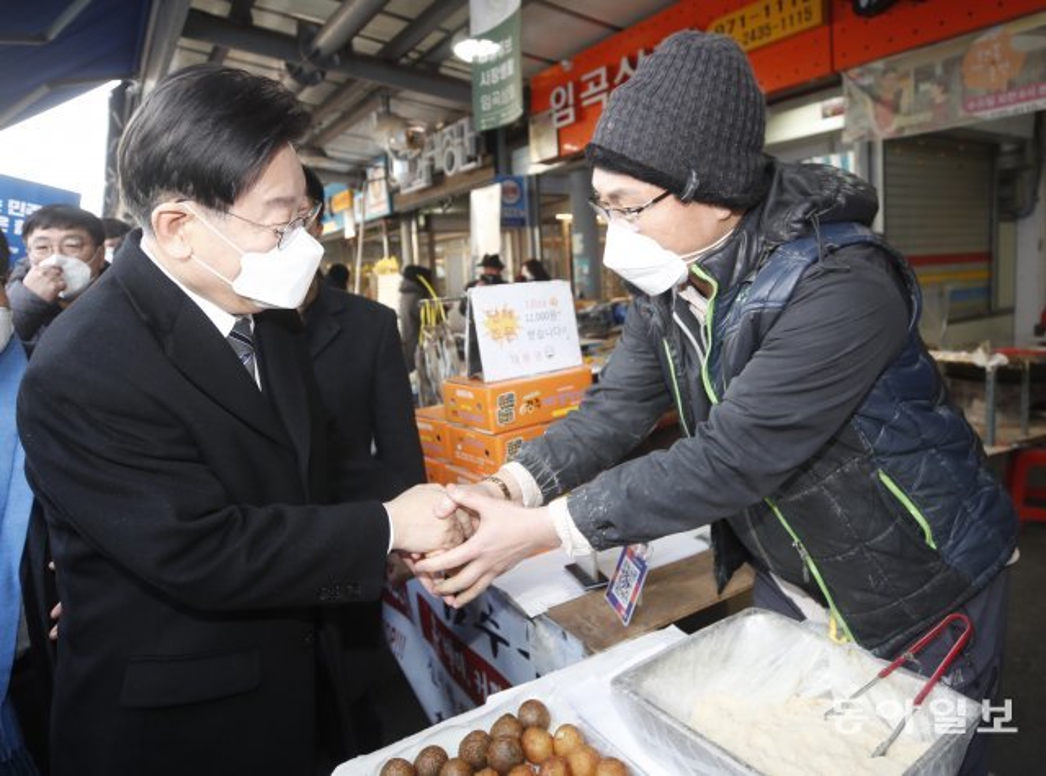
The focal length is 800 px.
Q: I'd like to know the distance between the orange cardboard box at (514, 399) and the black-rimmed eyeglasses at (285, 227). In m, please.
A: About 0.776 m.
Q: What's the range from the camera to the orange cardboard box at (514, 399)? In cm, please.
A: About 151.9 cm.
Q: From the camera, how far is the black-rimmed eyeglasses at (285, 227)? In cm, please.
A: About 79.8 cm.
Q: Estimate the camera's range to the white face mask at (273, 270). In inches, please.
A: About 31.6 in.
